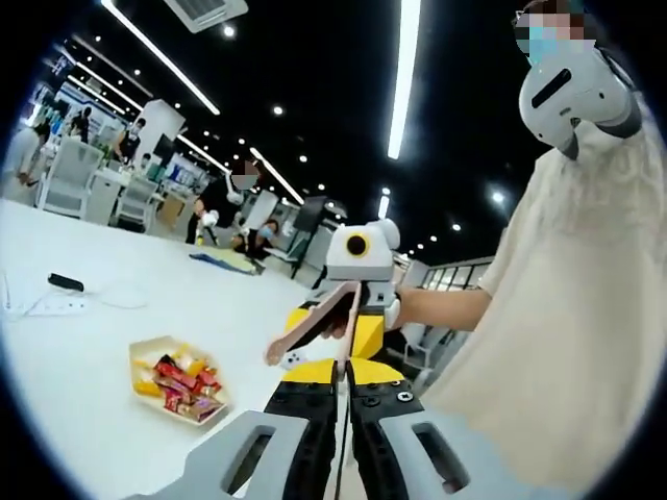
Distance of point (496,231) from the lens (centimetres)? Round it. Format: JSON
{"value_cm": 335}
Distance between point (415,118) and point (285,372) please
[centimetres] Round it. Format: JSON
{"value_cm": 279}
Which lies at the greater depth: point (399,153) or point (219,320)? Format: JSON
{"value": "point (399,153)"}
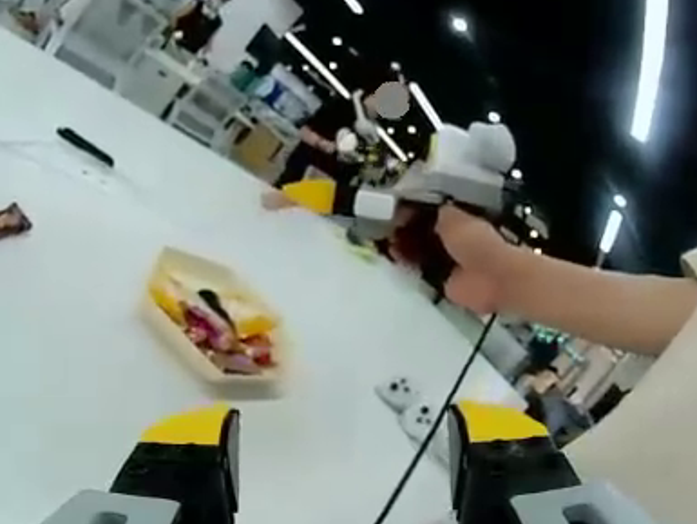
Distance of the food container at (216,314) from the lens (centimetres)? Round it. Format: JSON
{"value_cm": 44}
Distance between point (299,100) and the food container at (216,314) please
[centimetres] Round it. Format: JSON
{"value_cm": 500}
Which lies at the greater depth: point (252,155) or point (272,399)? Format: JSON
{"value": "point (252,155)"}
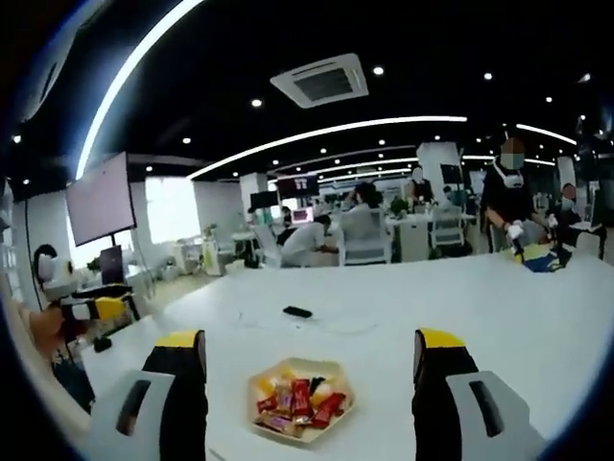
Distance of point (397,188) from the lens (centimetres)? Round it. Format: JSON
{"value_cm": 435}
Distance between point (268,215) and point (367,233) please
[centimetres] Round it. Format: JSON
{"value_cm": 277}
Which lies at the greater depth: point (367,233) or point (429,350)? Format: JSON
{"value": "point (367,233)"}
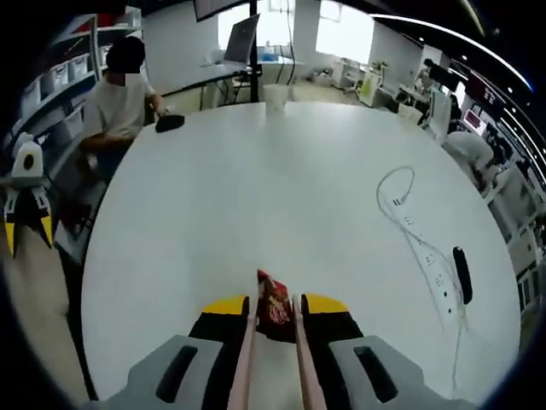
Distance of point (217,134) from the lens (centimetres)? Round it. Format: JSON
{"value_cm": 39}
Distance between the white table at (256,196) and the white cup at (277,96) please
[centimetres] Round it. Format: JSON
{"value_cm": 34}
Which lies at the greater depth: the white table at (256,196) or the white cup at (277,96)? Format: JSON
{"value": "white cup"}
